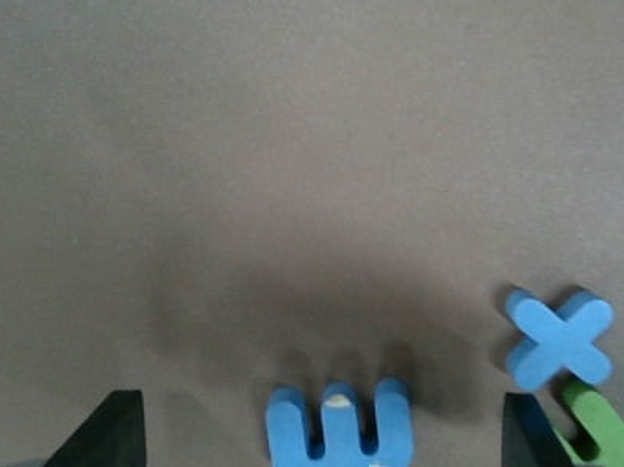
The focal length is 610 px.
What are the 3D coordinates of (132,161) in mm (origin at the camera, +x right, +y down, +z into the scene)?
(-44, -18, 151)

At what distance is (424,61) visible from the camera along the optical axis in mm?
140

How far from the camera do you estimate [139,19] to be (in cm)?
14.3

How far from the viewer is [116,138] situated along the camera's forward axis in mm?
150

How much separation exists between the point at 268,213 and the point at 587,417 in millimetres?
95

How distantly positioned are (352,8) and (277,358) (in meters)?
0.089

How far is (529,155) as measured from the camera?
0.470 ft

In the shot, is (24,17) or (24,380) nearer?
(24,17)

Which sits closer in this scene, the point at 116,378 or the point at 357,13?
the point at 357,13

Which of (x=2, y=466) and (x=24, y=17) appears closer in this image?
(x=24, y=17)

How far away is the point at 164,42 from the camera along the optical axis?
0.473 ft

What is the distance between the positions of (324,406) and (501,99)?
8.8 centimetres

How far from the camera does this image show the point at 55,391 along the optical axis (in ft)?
0.546

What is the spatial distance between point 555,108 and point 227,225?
0.279 ft

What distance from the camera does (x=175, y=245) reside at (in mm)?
155

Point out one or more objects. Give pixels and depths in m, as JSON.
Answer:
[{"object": "green letter", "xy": [595, 430], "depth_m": 0.150}, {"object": "blue three-legged foam letter", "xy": [338, 436], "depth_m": 0.156}]

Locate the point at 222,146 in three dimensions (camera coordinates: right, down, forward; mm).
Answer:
(-21, -21, 149)

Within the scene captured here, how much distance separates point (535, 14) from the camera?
136 millimetres
